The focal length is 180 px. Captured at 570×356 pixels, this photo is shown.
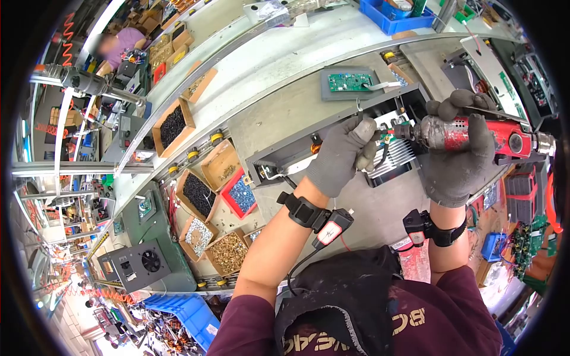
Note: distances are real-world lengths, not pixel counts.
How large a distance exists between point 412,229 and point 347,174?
0.131 metres

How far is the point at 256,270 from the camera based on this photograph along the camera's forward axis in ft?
0.852

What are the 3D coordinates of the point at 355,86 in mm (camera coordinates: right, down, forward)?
(196, -283, 465)

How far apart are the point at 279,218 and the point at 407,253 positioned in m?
0.501

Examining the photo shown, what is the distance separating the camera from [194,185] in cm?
74.5

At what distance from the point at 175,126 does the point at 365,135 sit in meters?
0.771

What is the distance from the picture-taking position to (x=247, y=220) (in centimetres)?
70.9

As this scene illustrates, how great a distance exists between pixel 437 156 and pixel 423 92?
234 mm

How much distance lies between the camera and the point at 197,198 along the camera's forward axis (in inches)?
29.21

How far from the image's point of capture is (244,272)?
0.272 meters

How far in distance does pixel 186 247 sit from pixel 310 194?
80.5 cm

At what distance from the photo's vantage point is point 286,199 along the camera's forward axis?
27.8 cm

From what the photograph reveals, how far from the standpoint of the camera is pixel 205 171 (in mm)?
726

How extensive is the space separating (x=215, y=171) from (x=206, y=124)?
20.2 centimetres

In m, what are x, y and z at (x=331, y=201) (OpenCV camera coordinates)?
(0.121, 0.060, 0.526)

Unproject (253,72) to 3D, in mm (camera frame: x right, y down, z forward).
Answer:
(-137, -410, 590)

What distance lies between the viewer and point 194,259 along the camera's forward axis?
76.4 centimetres

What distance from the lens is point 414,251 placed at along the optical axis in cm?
48.4
